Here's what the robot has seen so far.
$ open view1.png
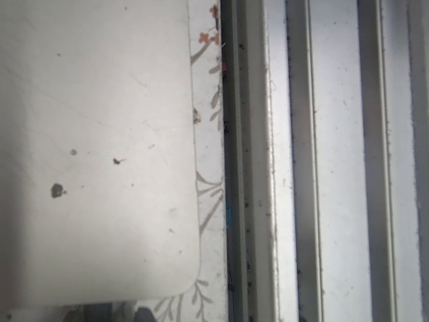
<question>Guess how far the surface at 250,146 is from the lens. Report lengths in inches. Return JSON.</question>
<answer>{"result_in": 4.8}</answer>
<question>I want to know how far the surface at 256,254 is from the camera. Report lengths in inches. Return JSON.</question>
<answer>{"result_in": 4.8}</answer>
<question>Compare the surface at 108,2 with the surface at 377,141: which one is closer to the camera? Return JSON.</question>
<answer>{"result": "surface at 108,2"}</answer>
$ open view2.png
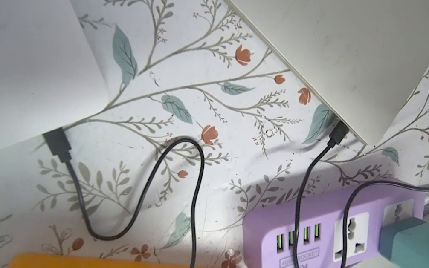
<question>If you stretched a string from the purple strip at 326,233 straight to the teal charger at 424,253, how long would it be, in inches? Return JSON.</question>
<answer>{"result_in": 2.7}</answer>
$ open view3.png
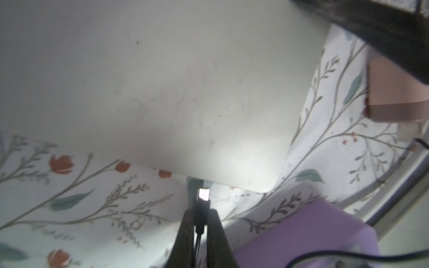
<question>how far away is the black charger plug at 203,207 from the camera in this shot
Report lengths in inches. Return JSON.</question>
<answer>{"result_in": 3.6}</answer>
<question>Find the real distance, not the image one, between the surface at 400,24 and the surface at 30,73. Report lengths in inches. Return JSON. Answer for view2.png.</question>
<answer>{"result_in": 8.8}</answer>
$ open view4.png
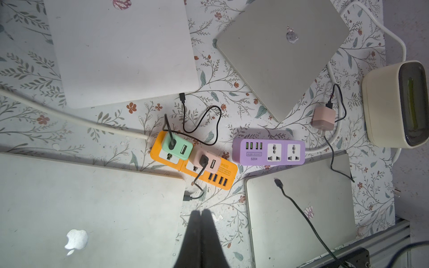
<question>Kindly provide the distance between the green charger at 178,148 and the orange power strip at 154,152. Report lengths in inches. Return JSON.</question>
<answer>{"result_in": 2.2}</answer>
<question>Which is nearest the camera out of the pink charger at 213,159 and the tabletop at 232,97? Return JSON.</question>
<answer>{"result": "pink charger"}</answer>
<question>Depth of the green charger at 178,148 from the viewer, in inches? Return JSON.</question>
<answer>{"result_in": 8.1}</answer>
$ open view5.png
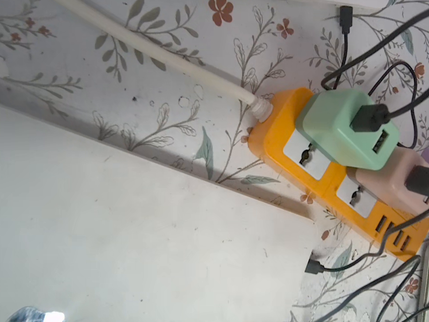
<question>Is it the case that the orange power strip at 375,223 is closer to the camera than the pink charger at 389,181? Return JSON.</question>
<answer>{"result": false}</answer>
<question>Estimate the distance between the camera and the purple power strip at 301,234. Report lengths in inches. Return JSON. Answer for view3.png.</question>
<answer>{"result_in": 4.2}</answer>
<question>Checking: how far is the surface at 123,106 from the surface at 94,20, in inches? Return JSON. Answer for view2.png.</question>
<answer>{"result_in": 1.6}</answer>
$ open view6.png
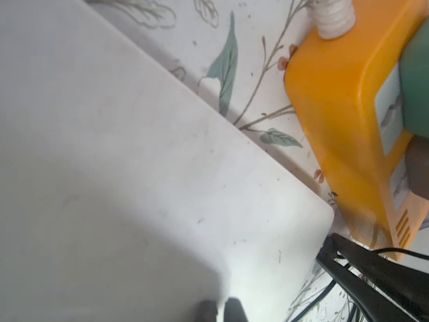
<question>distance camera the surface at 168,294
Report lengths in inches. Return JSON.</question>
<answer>{"result_in": 3.3}</answer>
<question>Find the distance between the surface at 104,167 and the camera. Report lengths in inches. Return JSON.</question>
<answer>{"result_in": 2.5}</answer>
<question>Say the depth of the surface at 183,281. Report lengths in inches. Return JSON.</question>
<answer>{"result_in": 3.4}</answer>
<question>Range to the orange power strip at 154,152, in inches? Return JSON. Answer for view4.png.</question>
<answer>{"result_in": 9.4}</answer>
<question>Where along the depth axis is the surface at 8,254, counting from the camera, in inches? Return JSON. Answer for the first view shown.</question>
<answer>{"result_in": 2.9}</answer>
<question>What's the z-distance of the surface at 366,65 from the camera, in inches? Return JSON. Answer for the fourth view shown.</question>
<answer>{"result_in": 15.6}</answer>
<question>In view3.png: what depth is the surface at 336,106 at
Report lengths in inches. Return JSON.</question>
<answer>{"result_in": 4.1}</answer>
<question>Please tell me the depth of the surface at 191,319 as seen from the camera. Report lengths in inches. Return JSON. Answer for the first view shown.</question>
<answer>{"result_in": 4.2}</answer>
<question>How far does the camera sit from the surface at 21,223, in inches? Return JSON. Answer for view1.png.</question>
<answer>{"result_in": 2.9}</answer>
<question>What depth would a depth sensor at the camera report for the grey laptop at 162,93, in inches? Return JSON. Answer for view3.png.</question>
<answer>{"result_in": 2.8}</answer>
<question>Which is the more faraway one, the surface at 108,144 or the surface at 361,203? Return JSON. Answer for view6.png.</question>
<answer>{"result": "surface at 361,203"}</answer>
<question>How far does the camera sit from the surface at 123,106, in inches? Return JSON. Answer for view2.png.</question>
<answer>{"result_in": 6.7}</answer>
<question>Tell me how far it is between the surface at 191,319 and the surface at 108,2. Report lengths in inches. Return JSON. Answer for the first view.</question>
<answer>{"result_in": 4.2}</answer>
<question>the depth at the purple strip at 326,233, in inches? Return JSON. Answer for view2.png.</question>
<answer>{"result_in": 7.6}</answer>
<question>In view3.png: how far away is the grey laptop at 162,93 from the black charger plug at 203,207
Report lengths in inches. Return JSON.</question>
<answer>{"result_in": 2.6}</answer>
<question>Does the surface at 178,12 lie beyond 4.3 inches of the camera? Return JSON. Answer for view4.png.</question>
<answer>{"result": true}</answer>
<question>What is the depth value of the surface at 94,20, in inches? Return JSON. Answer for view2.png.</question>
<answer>{"result_in": 6.4}</answer>
